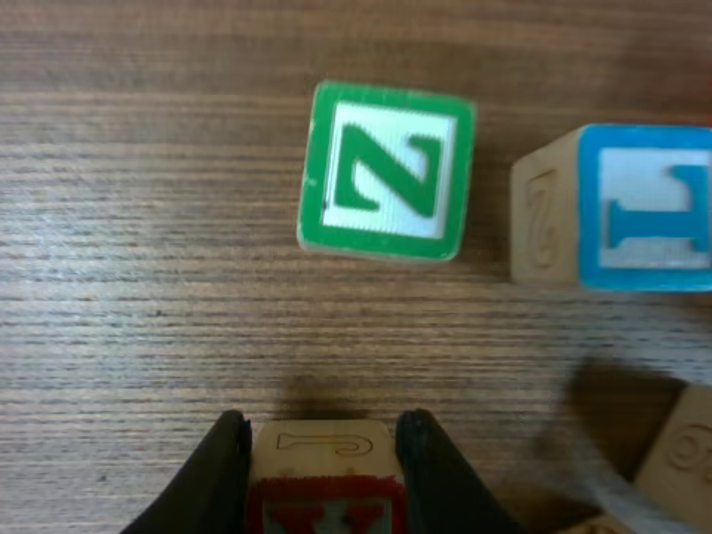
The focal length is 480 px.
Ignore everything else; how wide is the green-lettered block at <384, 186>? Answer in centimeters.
About 3.0 centimeters
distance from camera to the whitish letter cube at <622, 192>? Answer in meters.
About 0.089 meters
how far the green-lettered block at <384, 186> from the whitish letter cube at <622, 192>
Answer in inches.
About 1.7 inches
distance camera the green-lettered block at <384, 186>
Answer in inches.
About 3.5 inches
